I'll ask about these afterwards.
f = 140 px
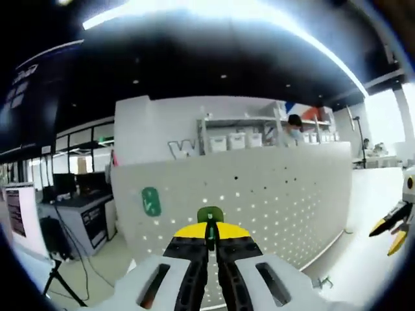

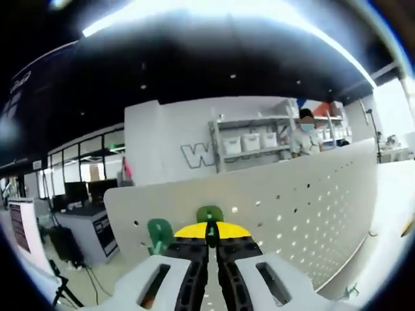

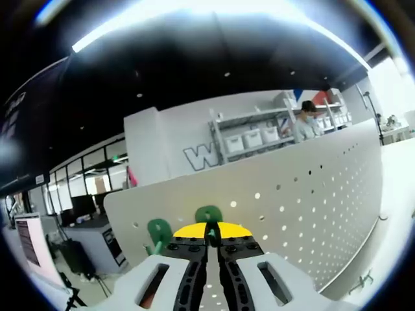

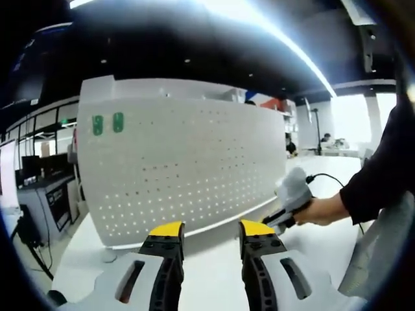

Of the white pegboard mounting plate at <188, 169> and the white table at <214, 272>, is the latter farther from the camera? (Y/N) N
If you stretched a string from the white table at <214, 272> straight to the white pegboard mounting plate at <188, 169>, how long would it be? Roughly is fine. My estimate is 25cm.
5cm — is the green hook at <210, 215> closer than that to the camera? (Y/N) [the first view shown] N
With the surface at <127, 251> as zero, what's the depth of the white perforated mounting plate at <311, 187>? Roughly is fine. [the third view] Around 2cm deeper.
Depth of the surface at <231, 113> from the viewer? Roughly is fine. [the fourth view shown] Somewhere near 39cm.
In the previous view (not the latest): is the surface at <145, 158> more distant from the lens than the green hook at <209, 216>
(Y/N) Y
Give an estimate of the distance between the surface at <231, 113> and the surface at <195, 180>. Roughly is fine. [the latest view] Straight line: 22cm.
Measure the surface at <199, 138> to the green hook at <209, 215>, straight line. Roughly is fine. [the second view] Straight line: 256cm.
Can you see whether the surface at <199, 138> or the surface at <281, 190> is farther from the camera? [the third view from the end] My answer is the surface at <199, 138>.
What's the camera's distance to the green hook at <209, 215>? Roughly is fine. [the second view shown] Depth: 12cm.
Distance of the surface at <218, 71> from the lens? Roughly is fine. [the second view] 199cm from the camera.
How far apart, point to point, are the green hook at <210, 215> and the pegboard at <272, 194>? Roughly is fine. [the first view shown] About 15cm apart.
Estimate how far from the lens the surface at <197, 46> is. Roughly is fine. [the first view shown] 149cm or so.
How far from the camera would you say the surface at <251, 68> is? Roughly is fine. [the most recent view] Approximately 256cm.
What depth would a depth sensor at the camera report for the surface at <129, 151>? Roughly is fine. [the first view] Around 223cm.
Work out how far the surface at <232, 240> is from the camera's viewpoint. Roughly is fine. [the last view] 31cm from the camera.
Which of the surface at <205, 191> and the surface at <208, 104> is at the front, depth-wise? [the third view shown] The closer one is the surface at <205, 191>.
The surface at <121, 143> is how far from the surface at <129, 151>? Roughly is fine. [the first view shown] About 25cm, straight-line.
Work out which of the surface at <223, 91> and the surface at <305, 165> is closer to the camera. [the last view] That would be the surface at <305, 165>.
